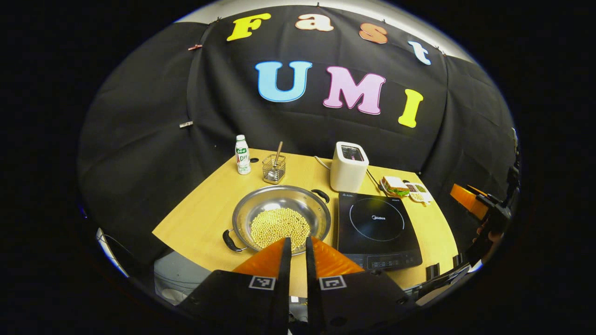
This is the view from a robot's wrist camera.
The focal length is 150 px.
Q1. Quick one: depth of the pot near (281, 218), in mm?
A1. 456 millimetres.

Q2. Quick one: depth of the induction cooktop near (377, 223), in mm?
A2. 384 millimetres.

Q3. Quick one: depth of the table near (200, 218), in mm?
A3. 405 millimetres.

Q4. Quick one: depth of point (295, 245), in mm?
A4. 363 millimetres.

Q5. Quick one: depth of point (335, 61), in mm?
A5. 627 millimetres.

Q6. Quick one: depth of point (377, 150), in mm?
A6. 894 millimetres.

